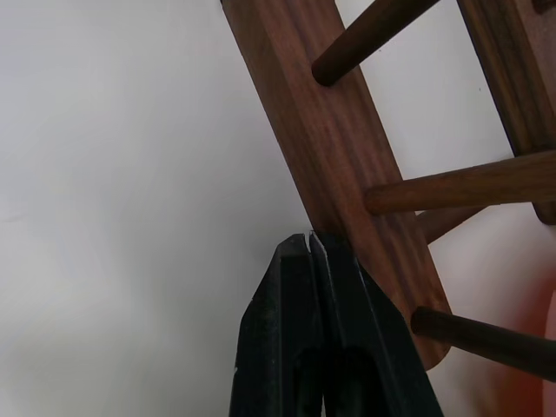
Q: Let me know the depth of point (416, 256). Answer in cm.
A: About 10.5 cm.
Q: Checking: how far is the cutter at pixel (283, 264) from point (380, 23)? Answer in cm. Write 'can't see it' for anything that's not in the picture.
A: can't see it
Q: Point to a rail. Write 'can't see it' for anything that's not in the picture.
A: (338, 165)
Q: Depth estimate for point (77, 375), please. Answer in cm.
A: About 8.8 cm.
